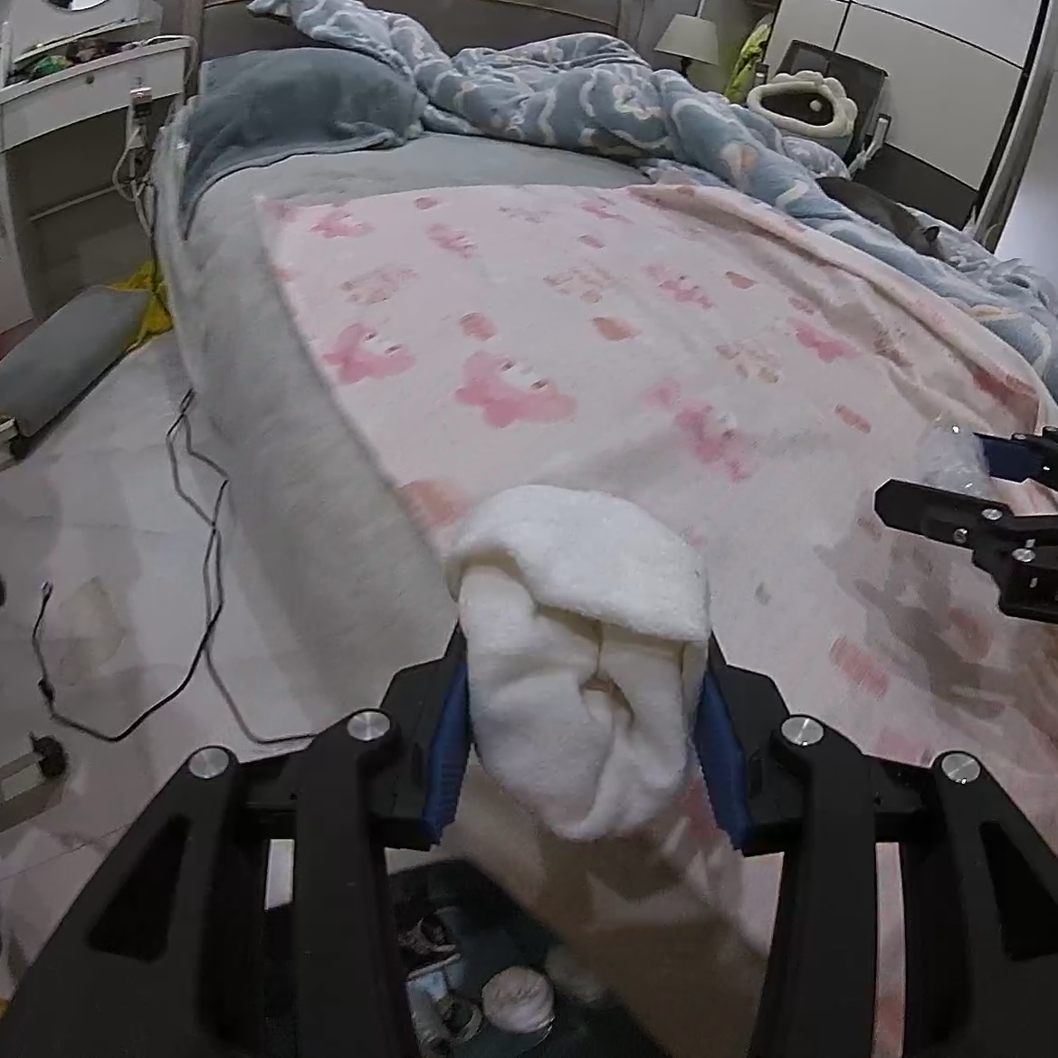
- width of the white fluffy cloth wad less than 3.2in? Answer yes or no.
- Yes
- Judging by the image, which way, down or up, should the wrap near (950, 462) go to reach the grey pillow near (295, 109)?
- Up
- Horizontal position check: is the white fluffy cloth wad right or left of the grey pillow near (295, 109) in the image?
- Right
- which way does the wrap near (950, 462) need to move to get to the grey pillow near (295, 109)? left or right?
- Left
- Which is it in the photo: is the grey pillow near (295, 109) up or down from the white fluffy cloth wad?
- Up
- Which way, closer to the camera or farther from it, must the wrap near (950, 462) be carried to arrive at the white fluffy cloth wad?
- Closer
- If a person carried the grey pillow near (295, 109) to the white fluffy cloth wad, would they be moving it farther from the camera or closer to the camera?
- Closer
